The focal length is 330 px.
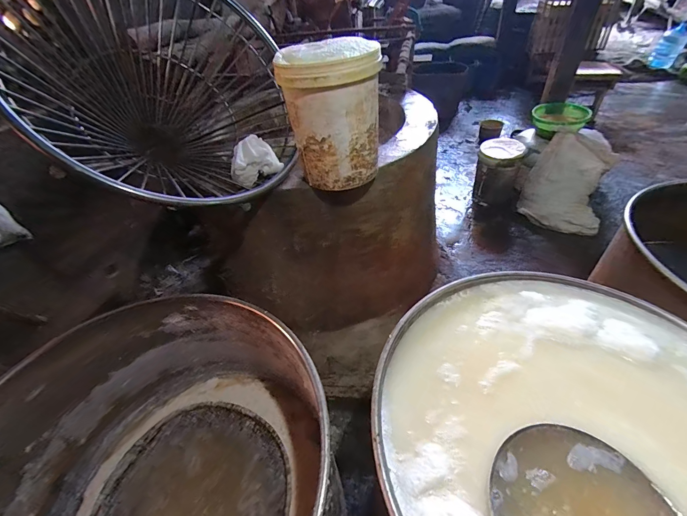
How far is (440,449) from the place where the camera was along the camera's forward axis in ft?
2.017

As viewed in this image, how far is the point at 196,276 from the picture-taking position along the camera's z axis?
2.011 meters

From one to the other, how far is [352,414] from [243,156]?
111.8 centimetres

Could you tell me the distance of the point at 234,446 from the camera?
3.288 feet

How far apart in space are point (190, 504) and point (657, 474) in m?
1.074

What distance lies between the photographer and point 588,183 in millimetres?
2101

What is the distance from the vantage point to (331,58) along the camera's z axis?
86.1 centimetres

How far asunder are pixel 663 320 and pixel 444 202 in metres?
1.813

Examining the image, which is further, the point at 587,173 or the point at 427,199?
the point at 587,173

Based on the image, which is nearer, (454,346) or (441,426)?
(441,426)

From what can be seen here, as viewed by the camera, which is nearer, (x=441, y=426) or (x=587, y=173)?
(x=441, y=426)

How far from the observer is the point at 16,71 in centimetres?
147.3

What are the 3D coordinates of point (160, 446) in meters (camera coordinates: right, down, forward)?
(-0.582, 0.596, 1.033)

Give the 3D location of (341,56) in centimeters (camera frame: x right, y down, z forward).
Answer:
(-0.6, -52.6, 85.3)

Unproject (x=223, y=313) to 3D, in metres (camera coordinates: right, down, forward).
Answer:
(-0.333, 0.155, 0.903)

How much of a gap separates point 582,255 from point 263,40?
7.472 ft

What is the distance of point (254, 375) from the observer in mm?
1142

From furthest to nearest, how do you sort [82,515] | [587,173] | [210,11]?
1. [587,173]
2. [210,11]
3. [82,515]

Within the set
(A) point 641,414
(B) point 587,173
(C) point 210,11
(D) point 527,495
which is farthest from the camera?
(B) point 587,173

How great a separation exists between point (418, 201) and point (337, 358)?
30.54 inches

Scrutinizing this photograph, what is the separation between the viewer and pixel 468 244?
210.7cm

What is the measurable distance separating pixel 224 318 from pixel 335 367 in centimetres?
66.6

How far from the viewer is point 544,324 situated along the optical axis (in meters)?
0.773
